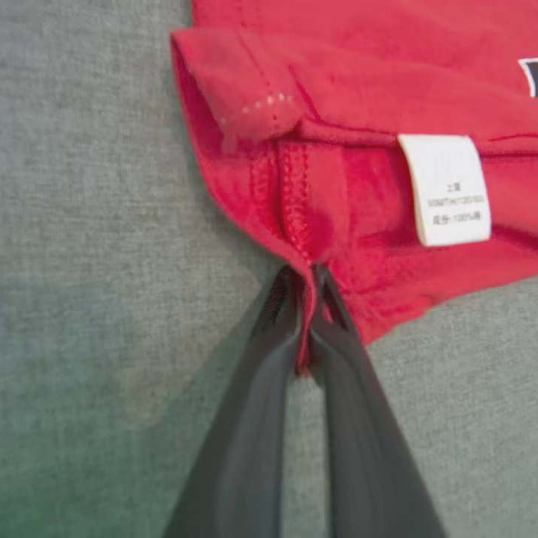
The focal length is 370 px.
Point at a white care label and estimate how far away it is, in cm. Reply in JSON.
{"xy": [453, 217], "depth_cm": 10.1}
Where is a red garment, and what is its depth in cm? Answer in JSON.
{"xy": [314, 77], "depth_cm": 9.0}
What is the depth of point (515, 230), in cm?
13.3
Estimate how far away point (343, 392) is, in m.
0.07
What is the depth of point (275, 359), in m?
0.07
